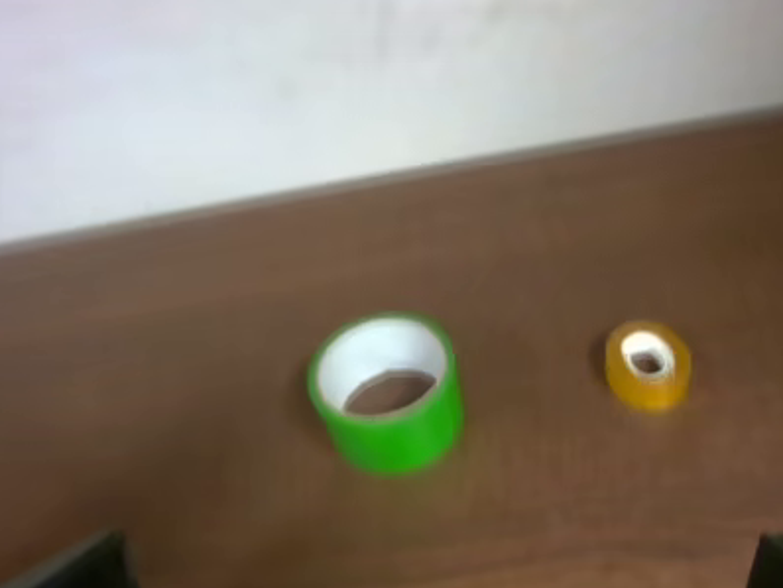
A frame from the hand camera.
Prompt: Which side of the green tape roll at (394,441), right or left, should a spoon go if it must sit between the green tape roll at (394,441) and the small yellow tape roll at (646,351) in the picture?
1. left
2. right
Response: 2

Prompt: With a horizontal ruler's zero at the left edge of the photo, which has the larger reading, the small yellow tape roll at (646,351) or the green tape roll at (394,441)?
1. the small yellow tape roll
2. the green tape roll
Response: 1

